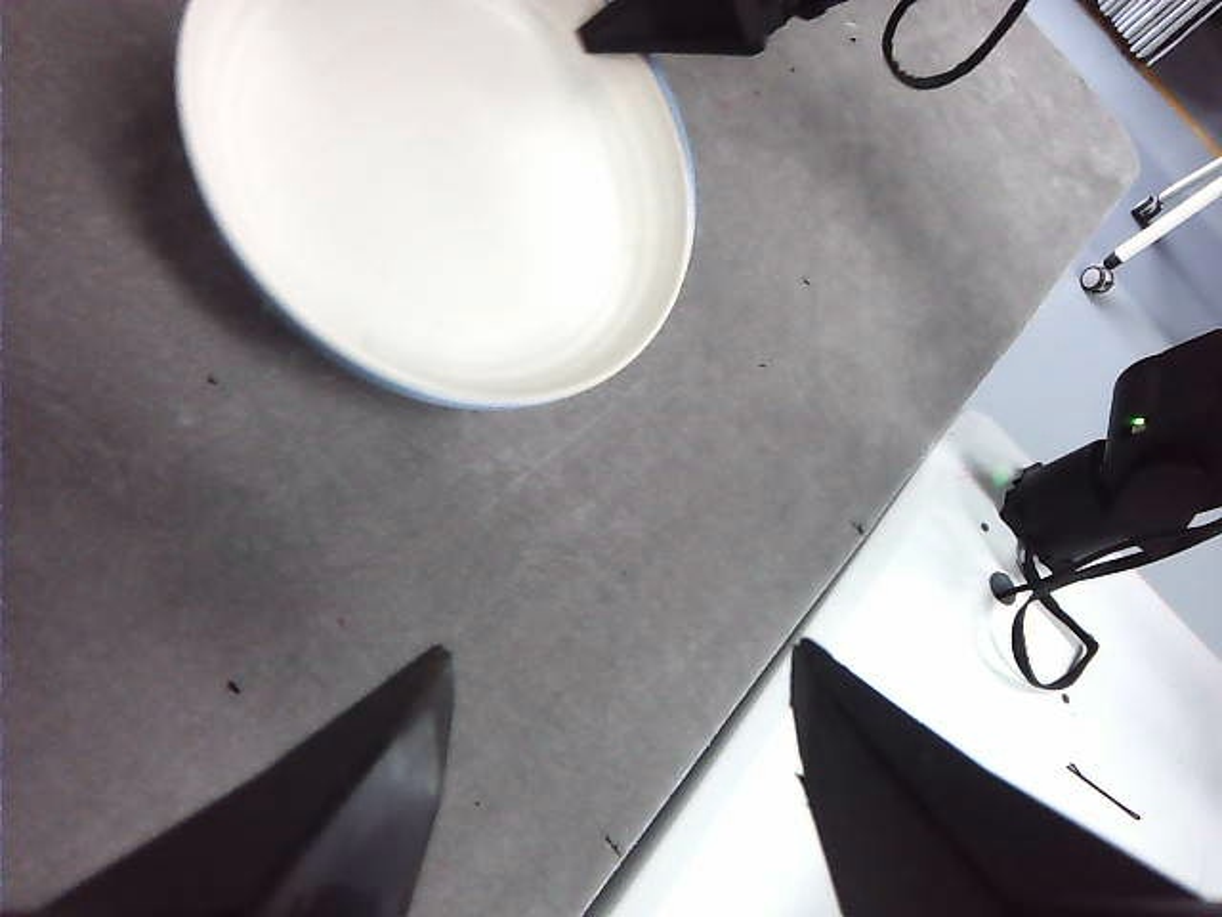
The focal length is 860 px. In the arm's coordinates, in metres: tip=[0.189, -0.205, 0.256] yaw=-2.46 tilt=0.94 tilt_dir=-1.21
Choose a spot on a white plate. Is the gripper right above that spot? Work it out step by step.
White plate: at (455, 191)
Where the gripper would land: (369, 842)
Offset right in the image ≈ -0.008 m (measured in the arm's xy plane; from this camera angle, the point appears right of the landing spot)
Offset up in the image ≈ 0.258 m
Image right, in the arm's axes = (cos(yaw), sin(yaw)) = (cos(-2.46), sin(-2.46)) = (-0.777, -0.630)
Image up, in the arm's axes = (-sin(yaw), cos(yaw)) = (0.630, -0.777)
Move = offset right × image right + offset up × image up = -0.008 × (-0.777, -0.630) + 0.258 × (0.630, -0.777) = (0.169, -0.195) m
New position = tip + move = (0.189, -0.205) + (0.169, -0.195) = (0.358, -0.400) m
Length of the move = √(0.169² + (-0.195)²) = 0.258 m
Lined up (within 0.02 m)? 0.258 ≥ 0.02, so no
